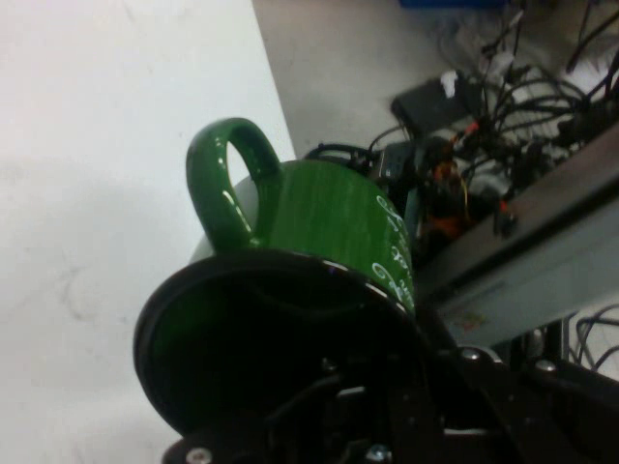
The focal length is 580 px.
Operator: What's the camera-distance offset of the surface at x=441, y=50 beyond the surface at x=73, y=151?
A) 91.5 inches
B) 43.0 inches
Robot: B
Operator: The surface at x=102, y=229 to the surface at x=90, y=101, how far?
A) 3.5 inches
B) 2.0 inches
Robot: A
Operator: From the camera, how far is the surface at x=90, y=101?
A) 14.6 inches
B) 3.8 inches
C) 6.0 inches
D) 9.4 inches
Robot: A
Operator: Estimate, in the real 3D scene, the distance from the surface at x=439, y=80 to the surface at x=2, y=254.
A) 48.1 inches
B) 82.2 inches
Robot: A
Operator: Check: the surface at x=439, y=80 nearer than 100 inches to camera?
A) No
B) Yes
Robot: B
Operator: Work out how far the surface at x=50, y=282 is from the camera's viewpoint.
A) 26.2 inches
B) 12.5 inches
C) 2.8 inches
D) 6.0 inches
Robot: B
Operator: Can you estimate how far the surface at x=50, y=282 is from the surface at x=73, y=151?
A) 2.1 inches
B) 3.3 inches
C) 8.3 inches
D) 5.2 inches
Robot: B
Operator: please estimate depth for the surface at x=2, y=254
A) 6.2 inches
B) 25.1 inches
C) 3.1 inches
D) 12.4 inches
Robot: D
